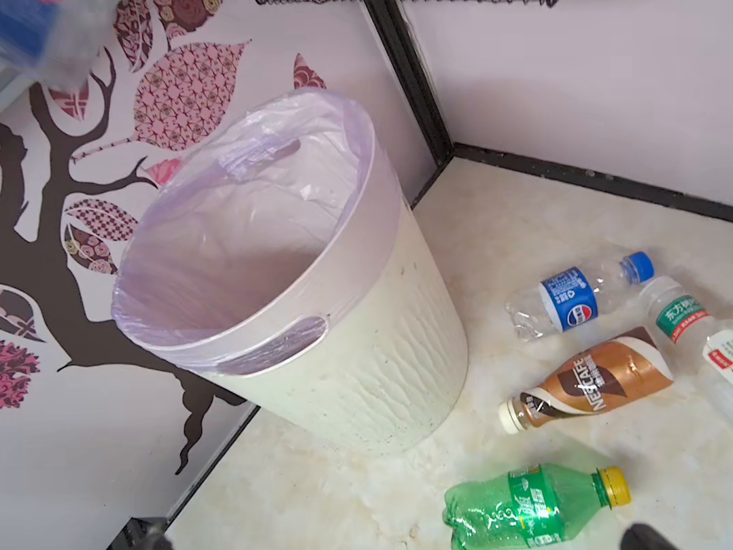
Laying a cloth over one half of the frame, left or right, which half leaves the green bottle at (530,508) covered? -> right
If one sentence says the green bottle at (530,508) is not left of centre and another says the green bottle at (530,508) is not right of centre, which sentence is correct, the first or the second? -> the first
